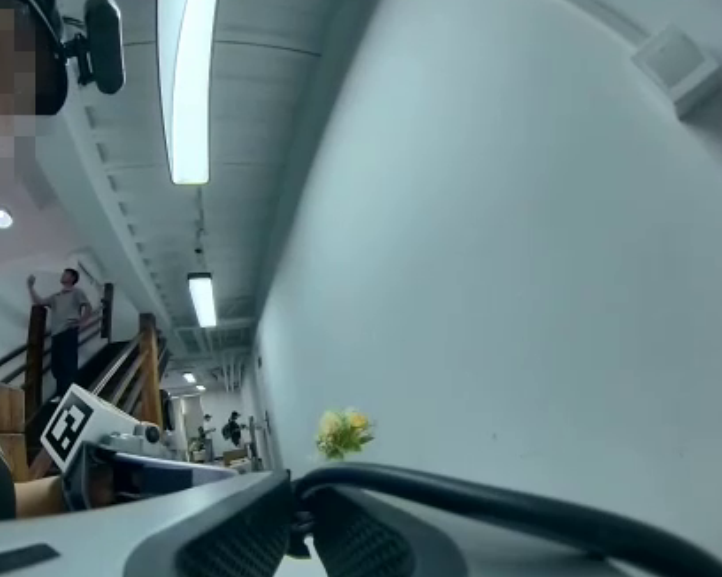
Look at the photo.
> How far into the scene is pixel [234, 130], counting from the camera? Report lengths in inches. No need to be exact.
53
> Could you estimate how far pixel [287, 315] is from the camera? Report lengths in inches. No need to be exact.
73
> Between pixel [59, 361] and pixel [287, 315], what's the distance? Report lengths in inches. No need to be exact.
122
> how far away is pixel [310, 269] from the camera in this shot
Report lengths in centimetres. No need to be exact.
138
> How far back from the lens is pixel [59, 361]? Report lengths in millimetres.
1865
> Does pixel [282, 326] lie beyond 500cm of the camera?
nope
